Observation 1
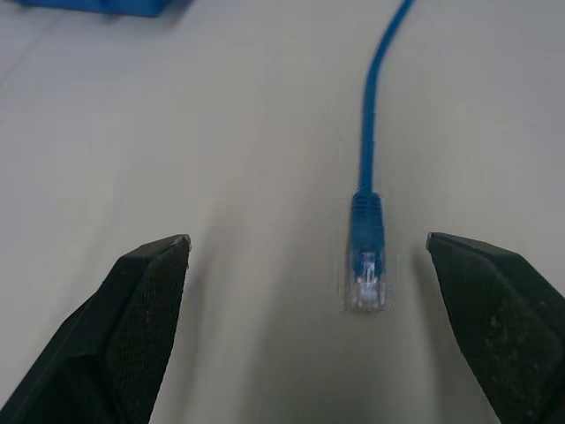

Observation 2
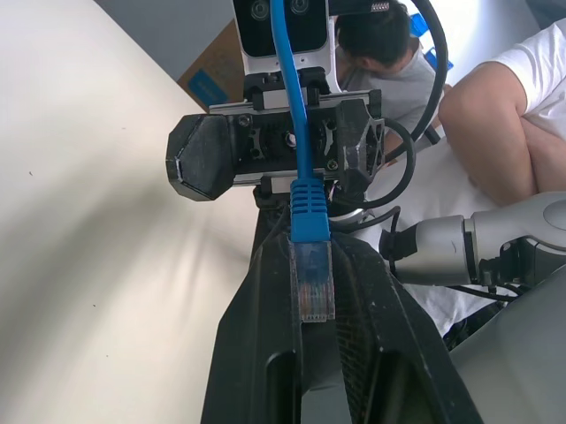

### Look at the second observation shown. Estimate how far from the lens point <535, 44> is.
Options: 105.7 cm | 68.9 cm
68.9 cm

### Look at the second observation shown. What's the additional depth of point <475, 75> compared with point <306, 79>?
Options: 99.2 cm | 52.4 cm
52.4 cm

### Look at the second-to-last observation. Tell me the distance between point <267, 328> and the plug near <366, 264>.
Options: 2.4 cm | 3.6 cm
3.6 cm

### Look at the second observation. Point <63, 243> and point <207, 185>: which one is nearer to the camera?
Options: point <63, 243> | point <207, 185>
point <207, 185>

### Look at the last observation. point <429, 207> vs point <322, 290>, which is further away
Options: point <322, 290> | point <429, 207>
point <429, 207>

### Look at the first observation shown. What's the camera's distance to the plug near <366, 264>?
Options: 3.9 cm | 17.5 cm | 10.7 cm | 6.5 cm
10.7 cm

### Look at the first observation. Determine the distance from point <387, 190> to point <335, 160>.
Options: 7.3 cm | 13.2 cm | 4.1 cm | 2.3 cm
2.3 cm

